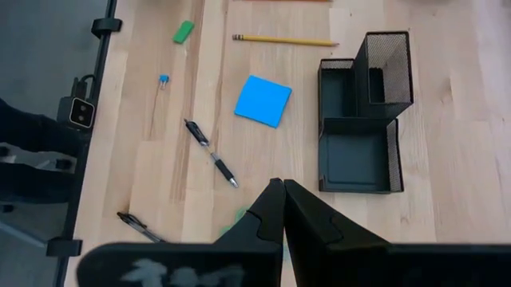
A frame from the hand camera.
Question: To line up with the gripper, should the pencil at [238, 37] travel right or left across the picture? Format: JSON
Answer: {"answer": "right"}

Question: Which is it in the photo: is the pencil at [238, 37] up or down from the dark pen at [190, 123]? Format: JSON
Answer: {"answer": "up"}

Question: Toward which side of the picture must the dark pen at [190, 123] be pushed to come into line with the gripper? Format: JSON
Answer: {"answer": "right"}

